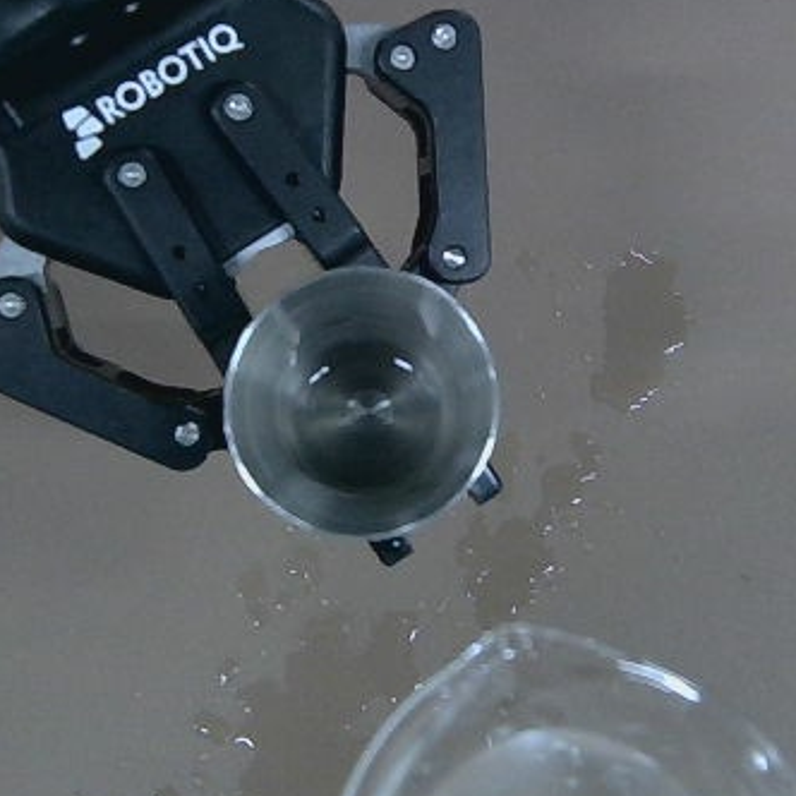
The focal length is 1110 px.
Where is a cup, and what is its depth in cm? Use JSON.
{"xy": [360, 387], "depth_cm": 22.3}
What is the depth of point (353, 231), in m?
0.232
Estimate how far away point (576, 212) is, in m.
0.427
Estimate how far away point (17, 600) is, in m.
0.385
